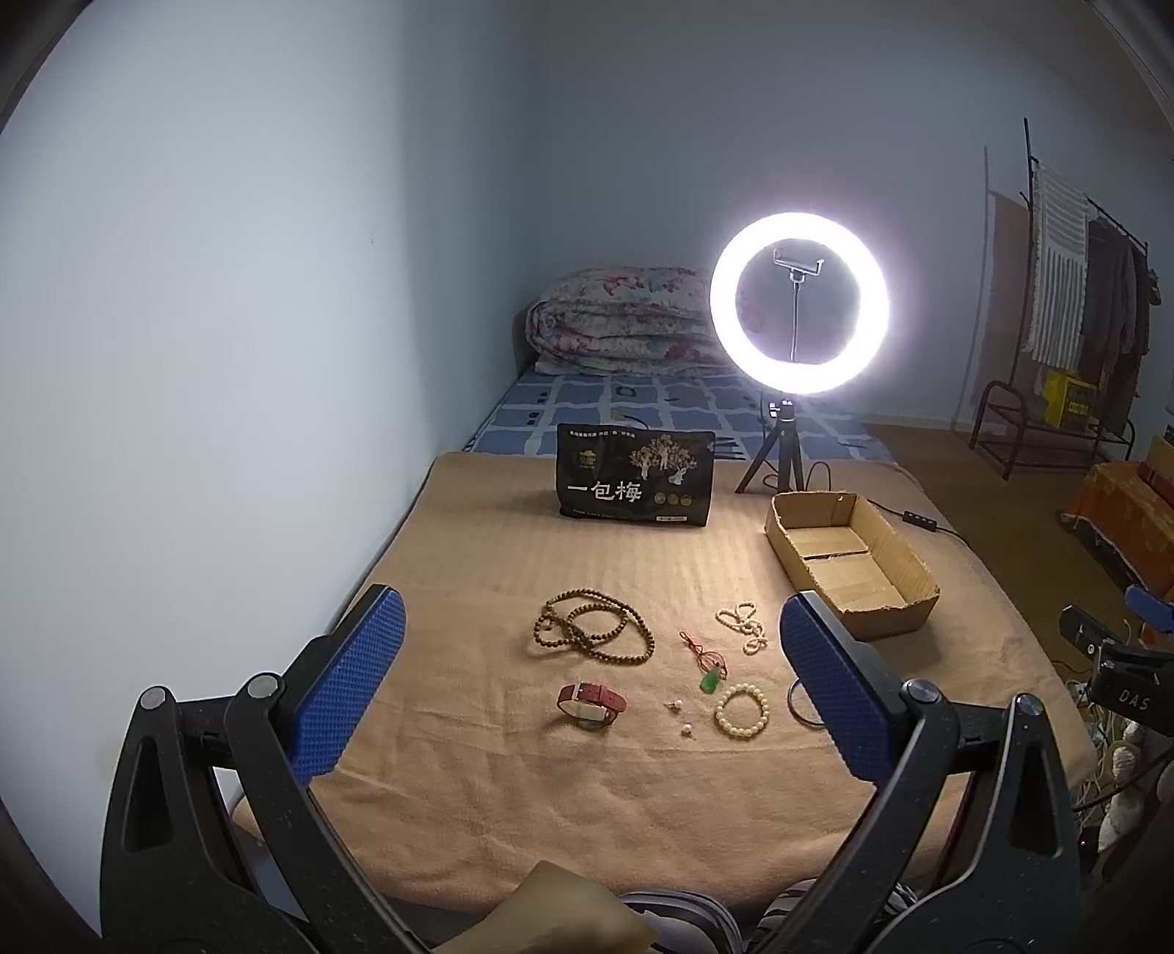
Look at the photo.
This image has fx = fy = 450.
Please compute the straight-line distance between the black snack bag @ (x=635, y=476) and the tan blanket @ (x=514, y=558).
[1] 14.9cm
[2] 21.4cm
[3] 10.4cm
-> 2
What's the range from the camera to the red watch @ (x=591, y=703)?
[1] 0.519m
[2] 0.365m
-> 2
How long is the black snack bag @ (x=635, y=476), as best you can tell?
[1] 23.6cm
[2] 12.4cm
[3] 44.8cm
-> 1
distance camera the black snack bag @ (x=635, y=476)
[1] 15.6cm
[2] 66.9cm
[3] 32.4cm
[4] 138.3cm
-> 2
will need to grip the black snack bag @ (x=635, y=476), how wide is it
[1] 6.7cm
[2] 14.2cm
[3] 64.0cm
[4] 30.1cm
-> 2
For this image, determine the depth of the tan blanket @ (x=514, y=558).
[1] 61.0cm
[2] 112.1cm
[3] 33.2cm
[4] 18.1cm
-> 1
